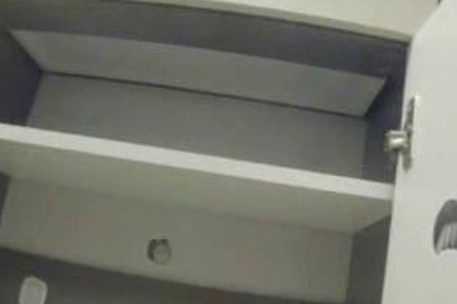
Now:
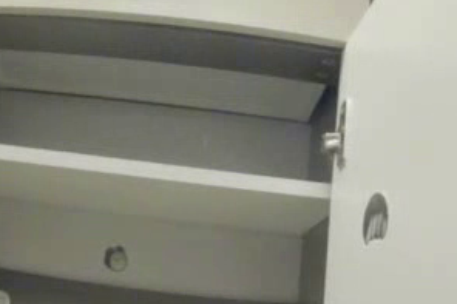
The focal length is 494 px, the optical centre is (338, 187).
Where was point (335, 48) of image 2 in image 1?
[401, 42]
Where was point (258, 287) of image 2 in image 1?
[305, 286]
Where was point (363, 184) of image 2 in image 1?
[434, 187]
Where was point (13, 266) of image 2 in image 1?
[52, 254]
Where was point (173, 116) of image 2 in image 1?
[225, 107]
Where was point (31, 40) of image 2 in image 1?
[80, 24]
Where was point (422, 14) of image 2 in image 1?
out of view
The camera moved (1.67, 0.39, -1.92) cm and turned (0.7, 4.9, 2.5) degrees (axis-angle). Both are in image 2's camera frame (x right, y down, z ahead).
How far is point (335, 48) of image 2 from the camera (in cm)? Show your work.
In image 1: (401, 42)
Lens distortion: too large to triangulate
Estimated depth ≈ 43.7 cm
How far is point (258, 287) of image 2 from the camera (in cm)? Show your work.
In image 1: (305, 286)
Lens distortion: too large to triangulate
Estimated depth ≈ 61.6 cm
